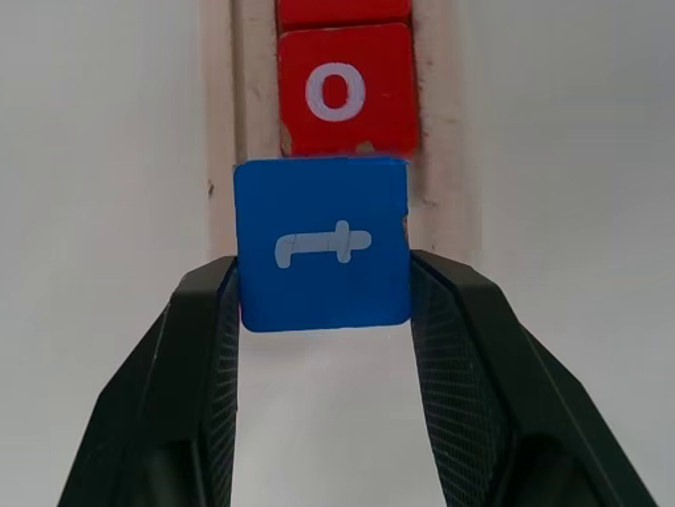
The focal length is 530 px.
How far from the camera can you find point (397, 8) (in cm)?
12.7

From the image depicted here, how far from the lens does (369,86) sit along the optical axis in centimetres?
12.6

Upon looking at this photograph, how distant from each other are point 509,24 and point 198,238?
0.317 feet

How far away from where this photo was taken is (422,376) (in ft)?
0.311

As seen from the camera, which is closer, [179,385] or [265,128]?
[179,385]

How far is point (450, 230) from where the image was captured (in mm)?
129

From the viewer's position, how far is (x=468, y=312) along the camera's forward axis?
0.238ft

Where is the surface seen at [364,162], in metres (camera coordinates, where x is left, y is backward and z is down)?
(-0.005, -0.096, -0.017)

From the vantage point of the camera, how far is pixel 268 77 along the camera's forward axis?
13.2 cm

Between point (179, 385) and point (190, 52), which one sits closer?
point (179, 385)

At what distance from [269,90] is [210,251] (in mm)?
44

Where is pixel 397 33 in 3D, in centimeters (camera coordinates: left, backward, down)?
(-1.5, -12.6, -5.4)

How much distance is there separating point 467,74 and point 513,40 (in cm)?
1.5

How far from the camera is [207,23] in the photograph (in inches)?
5.35

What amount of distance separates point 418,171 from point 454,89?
0.023 m

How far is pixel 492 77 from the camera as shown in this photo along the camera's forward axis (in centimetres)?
13.1

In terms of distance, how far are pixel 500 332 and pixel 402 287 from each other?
0.029 m

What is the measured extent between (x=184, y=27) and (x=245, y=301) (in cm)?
8.6

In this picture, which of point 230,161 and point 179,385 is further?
point 230,161

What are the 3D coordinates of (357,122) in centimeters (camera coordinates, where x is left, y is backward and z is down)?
(-0.5, -12.6, -3.2)

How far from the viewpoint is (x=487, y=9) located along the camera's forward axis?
131 millimetres

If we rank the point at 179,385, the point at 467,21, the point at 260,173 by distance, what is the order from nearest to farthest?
the point at 179,385 → the point at 260,173 → the point at 467,21

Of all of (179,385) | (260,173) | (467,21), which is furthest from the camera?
(467,21)
